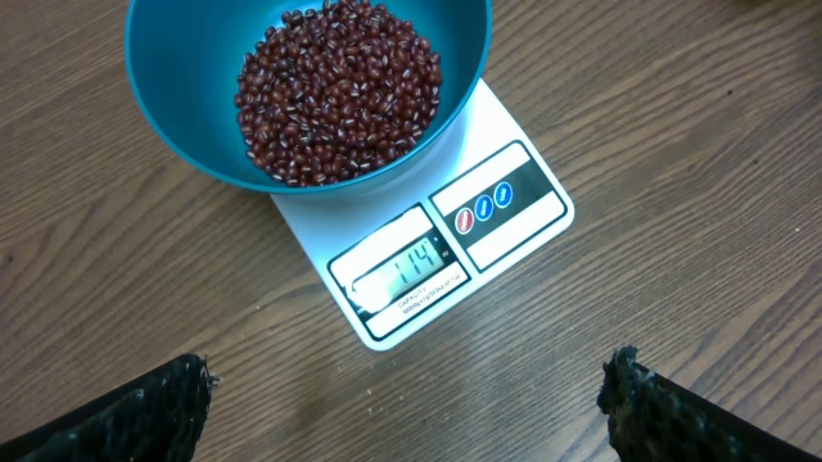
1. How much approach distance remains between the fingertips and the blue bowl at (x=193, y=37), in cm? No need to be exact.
17 cm
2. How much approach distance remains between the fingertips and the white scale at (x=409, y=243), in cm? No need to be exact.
15 cm
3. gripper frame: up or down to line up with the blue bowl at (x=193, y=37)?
up
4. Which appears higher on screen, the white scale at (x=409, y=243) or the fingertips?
the white scale at (x=409, y=243)
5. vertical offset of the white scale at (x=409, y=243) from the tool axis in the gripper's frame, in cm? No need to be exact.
down by 4 cm
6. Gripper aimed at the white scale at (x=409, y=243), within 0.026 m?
no
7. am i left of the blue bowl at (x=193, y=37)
no
